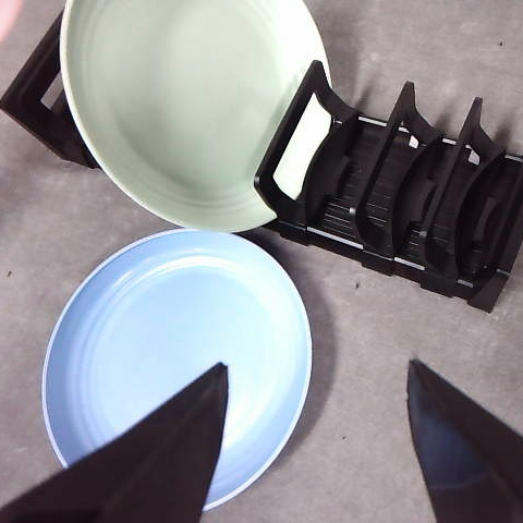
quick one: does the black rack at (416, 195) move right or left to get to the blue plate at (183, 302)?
left
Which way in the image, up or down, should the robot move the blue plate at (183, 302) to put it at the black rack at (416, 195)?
up
